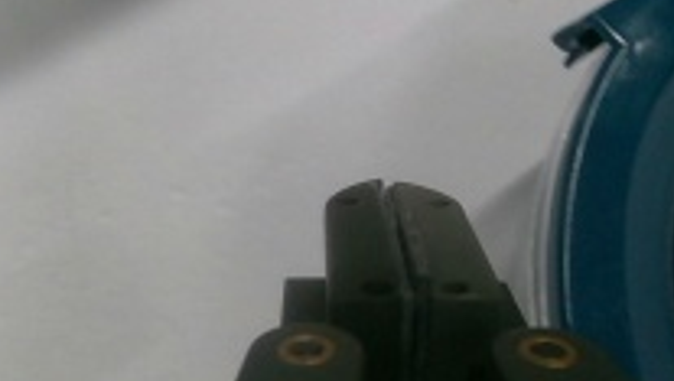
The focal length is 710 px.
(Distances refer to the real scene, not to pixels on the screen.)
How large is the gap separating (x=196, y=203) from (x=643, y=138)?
3.99 inches

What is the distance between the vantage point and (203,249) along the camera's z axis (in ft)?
0.556

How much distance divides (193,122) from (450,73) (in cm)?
6.9

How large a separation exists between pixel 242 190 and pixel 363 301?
0.094 meters

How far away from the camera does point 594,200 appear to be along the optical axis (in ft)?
0.388

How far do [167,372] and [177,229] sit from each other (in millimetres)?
34

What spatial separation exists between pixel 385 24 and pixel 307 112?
0.111 feet

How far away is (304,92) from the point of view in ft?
0.611

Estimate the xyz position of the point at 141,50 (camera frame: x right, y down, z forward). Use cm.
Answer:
(-5.0, -3.6, 18.6)

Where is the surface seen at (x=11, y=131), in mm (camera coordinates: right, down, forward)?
(-80, -14, 176)

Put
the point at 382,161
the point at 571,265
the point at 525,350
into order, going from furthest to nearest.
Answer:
the point at 382,161
the point at 571,265
the point at 525,350

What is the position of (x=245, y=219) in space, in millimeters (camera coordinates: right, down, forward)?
(-22, 7, 173)

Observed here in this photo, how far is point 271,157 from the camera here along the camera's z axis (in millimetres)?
179

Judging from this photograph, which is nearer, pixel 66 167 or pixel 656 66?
pixel 656 66

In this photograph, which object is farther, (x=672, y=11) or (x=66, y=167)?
(x=66, y=167)

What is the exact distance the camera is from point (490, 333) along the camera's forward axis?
0.085 metres

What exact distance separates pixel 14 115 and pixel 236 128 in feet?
0.179

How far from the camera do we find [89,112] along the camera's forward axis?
179 millimetres

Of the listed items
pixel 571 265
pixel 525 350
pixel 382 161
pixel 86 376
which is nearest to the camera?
pixel 525 350

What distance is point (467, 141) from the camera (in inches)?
7.30

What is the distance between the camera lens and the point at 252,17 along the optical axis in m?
0.192

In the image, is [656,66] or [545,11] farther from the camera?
[545,11]

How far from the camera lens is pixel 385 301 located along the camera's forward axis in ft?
0.282
